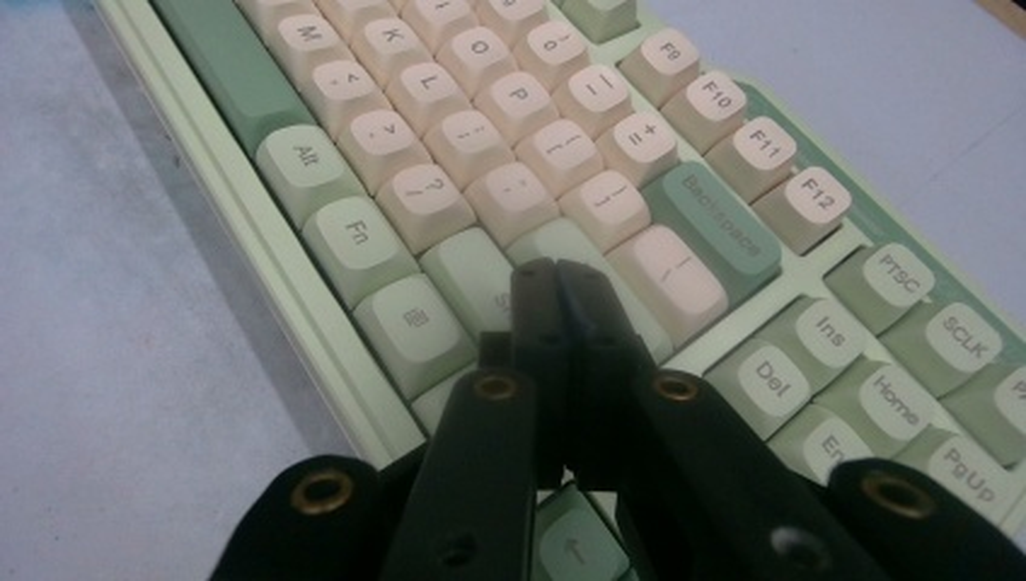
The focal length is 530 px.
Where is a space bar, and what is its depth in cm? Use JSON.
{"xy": [240, 76], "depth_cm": 12.7}
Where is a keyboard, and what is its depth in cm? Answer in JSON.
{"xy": [431, 141], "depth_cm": 13.0}
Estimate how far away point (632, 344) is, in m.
0.078
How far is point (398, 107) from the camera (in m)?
0.135
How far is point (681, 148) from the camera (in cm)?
14.3
